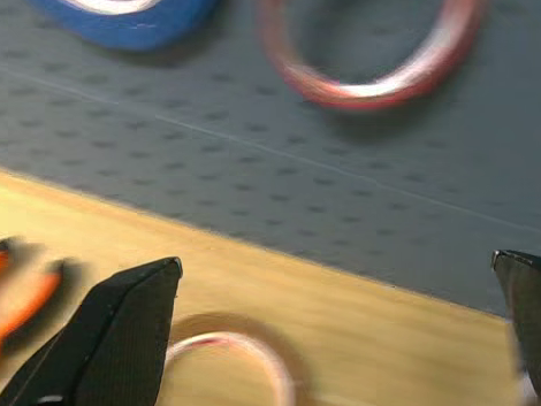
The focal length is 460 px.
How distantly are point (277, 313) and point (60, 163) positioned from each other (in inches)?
7.09

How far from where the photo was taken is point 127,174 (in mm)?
312

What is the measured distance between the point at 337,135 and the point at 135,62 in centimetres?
11.5

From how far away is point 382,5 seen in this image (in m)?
0.195

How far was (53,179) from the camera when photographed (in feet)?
1.087

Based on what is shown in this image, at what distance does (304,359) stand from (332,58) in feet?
0.615

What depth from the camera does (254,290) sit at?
1.049 ft

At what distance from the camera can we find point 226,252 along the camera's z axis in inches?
13.19

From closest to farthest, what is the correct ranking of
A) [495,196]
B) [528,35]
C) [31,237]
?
[528,35], [495,196], [31,237]

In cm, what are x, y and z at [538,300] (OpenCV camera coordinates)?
(5.2, 1.9, 8.5)

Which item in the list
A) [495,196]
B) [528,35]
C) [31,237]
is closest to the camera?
[528,35]

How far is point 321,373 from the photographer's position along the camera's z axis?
0.290 m

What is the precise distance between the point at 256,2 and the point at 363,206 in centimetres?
13.7

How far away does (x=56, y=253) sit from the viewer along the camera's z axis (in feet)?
1.011

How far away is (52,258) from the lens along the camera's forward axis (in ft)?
1.002

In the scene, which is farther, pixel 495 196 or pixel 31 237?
pixel 31 237

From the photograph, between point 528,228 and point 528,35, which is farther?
point 528,228

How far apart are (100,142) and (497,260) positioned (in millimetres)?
257

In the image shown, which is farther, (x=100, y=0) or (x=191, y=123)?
(x=191, y=123)

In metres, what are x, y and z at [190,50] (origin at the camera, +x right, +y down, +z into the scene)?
(-0.040, -0.077, 0.236)

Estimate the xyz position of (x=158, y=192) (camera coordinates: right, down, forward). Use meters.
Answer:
(-0.076, -0.007, 0.318)

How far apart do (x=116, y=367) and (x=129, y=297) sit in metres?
0.012

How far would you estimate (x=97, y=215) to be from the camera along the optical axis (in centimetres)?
33.3
